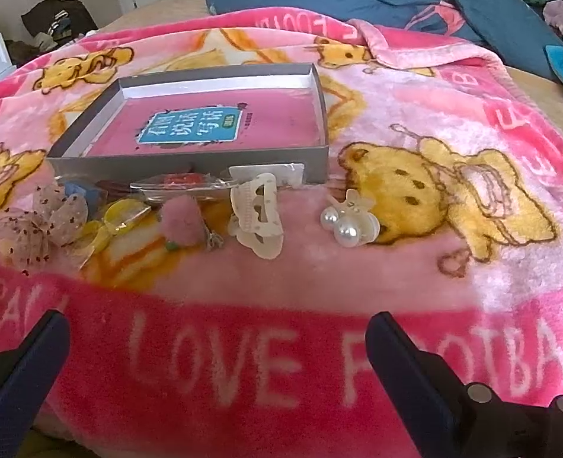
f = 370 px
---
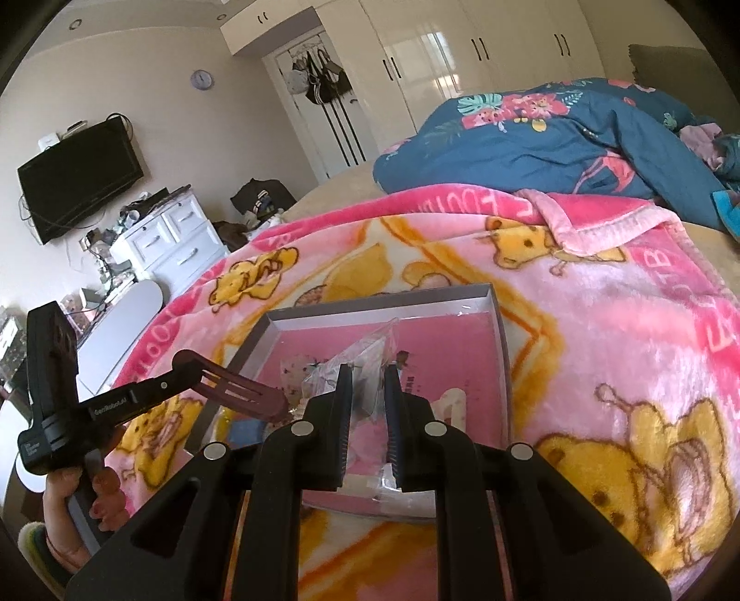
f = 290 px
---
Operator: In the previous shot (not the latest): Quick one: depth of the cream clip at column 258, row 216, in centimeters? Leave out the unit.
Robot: 27.4
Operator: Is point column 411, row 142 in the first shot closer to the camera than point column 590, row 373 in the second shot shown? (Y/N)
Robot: N.
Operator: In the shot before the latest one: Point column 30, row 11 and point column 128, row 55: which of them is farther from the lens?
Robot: point column 30, row 11
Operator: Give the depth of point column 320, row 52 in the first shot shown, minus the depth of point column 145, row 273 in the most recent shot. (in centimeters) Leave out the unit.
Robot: -48.9
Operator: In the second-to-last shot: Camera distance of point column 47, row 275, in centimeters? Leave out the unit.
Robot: 26.0
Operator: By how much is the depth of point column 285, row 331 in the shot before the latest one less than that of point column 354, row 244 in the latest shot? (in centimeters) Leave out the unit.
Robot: 31.4
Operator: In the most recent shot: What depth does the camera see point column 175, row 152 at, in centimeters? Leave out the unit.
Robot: 145.2
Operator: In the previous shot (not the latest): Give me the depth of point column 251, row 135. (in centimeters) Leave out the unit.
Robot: 40.6
